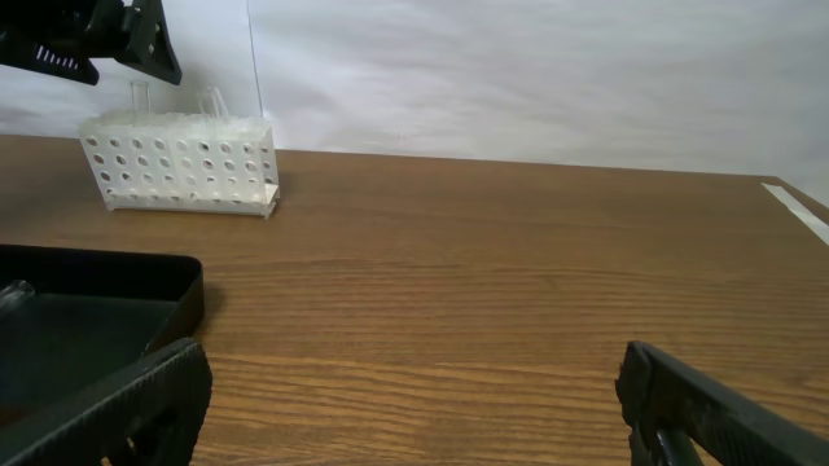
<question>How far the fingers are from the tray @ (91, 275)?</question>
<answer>349 mm.</answer>
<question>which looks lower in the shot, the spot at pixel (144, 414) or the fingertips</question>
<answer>The spot at pixel (144, 414).</answer>
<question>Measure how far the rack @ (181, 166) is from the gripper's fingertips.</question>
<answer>427 mm.</answer>
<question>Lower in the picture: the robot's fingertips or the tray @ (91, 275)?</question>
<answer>The robot's fingertips.</answer>
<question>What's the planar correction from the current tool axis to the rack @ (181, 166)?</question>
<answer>246 mm left and 69 mm down.</answer>
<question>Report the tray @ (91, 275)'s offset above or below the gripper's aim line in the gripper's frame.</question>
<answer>112 mm down.</answer>
